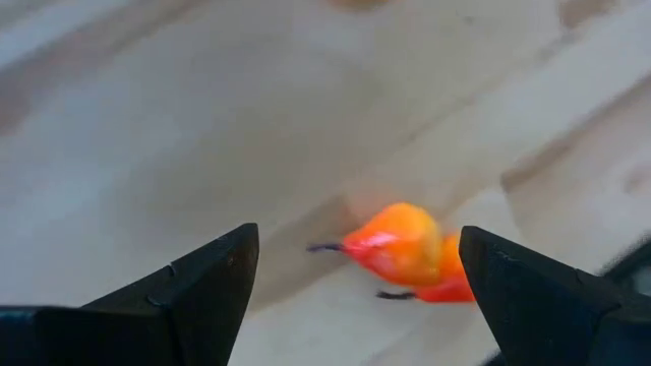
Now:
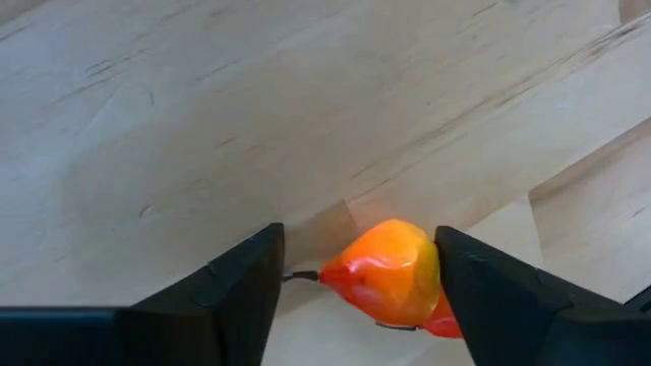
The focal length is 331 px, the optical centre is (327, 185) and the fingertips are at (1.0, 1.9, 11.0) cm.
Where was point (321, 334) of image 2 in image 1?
[337, 303]
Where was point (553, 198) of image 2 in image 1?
[524, 181]
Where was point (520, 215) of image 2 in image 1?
[496, 195]
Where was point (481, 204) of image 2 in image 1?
[463, 187]
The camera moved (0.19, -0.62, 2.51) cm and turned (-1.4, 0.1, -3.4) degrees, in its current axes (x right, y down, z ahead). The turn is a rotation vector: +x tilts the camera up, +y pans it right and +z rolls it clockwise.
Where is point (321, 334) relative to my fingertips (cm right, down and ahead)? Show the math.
In image 1: (337, 303)
Lens distortion: small
With the camera's turn undone = (337, 303) rotated by (1.4, -0.1, 3.4) degrees = (330, 294)
Disparity in y = 294 - 334 = -40 px
Pixels from centre = 294 - 185 = 109 px
Depth = (focal length * move down - pixels from centre * move ahead) / disparity = (331 * (-0.62) - 109 * 2.51) / (-40) = (-205.22 - 273.59) / (-40) = -478.81 / (-40) = 12.0 cm
Right of the camera = (x - centre x) * depth / focal length = (321 - 327) * 12.0 / 331 = -0.2 cm
Down from the camera = (y - centre y) * depth / focal length = (334 - 185) * 12.0 / 331 = 5.4 cm
From the fingertips = (right, down, depth) - fingertips = (-0.2, 5.4, 12.0) - (1.0, 1.9, 11.0) = (-1.2, 3.5, 1.0) cm
Would the fingertips close on that exact spot? no
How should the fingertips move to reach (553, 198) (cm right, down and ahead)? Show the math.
In image 1: (524, 181)
Lens distortion: small
With the camera's turn undone = (524, 181) rotated by (1.4, -0.1, 3.4) degrees = (523, 185)
Disparity in x = 523 - 553 = -30 px
Pixels from centre = 523 - 327 = 196 px
Depth = (focal length * move right - pixels from centre * move ahead) / disparity = (331 * 0.19 - 196 * 2.51) / (-30) = (62.89 - 491.96) / (-30) = -429.07 / (-30) = 14.3 cm
Right of the camera = (x - centre x) * depth / focal length = (553 - 327) * 14.3 / 331 = 9.8 cm
Down from the camera = (y - centre y) * depth / focal length = (198 - 185) * 14.3 / 331 = 0.6 cm
From the fingertips = (right, down, depth) - fingertips = (9.8, 0.6, 14.3) - (1.0, 1.9, 11.0) = (8.8, -1.3, 3.3) cm
Would the fingertips close on that exact spot? no
